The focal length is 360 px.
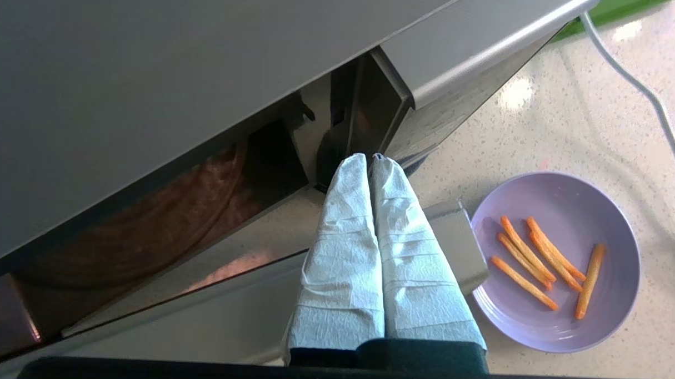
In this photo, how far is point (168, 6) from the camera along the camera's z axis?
0.139 metres

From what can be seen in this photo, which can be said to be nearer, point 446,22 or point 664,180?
point 446,22

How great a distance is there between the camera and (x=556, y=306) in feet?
1.312

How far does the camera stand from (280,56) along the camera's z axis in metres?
0.141

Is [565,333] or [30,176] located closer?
[30,176]

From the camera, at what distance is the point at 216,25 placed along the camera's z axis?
0.140m

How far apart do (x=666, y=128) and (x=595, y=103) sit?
7.4 cm

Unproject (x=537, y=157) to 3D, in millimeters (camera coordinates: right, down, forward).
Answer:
(240, -38, 432)

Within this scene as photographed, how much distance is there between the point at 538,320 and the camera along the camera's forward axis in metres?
0.402

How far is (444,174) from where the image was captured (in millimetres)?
429

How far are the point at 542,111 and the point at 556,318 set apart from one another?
0.243m

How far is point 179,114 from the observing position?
136 mm

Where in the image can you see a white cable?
[636,80]

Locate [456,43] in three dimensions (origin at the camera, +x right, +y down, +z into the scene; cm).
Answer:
(4.8, -6.0, 14.6)

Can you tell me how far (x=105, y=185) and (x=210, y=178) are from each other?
0.784ft

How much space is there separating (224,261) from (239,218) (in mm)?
71

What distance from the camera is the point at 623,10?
44.1 cm
